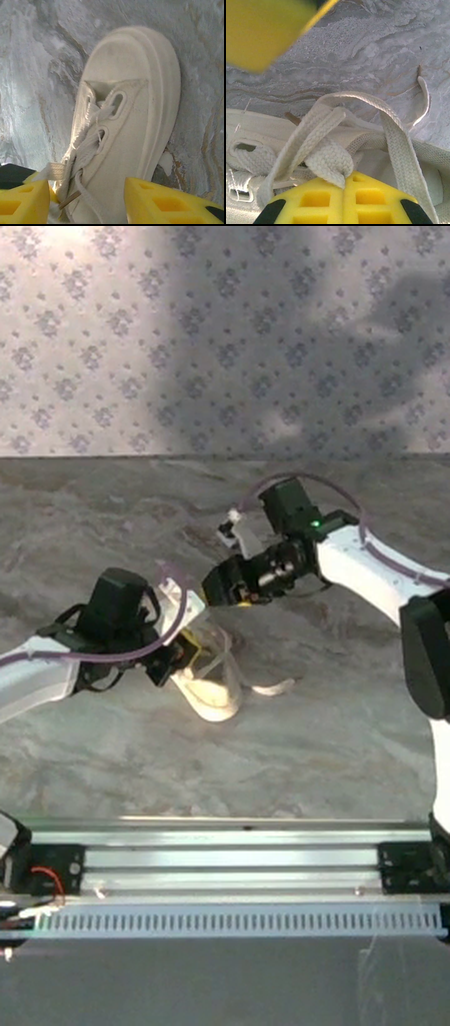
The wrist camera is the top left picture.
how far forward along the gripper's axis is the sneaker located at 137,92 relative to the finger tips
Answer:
2.6 in
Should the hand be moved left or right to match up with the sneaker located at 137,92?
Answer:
right
